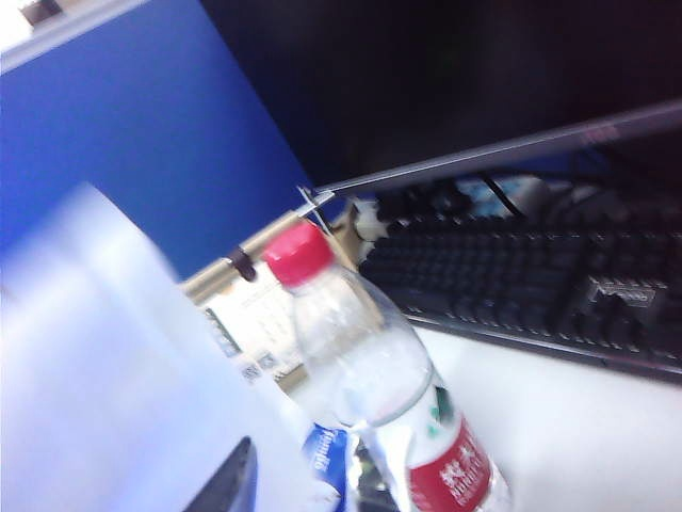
Fingertips to the keyboard at (534, 278): how far?
Answer: 35.6 cm.
